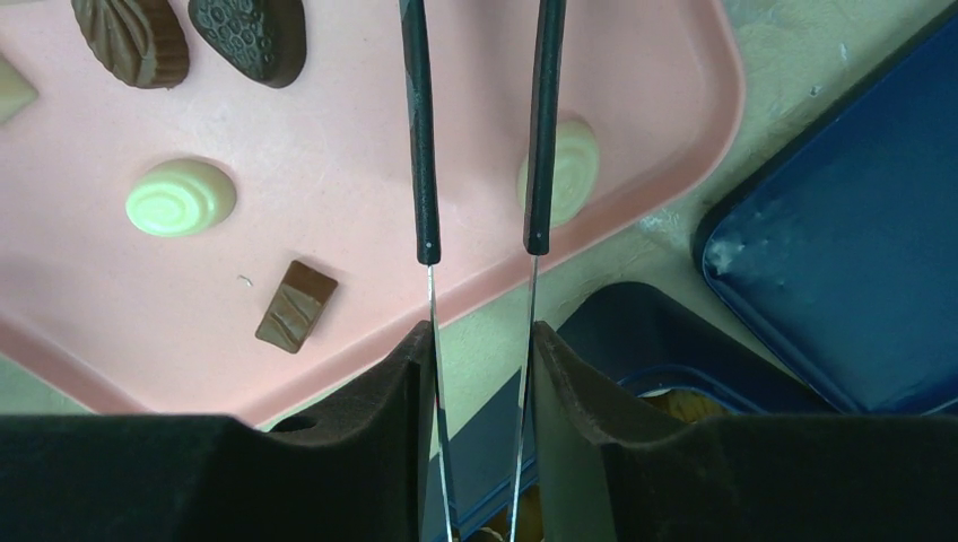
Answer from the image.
1. To keep a napkin apart from the pink tray at pixel 131,309, which side of the photo, left or right, should it be placed on?
right
2. Where should a robot be, left or right of the pink tray at pixel 131,309, to pull it away from the side edge of the picture it's nearest?
right
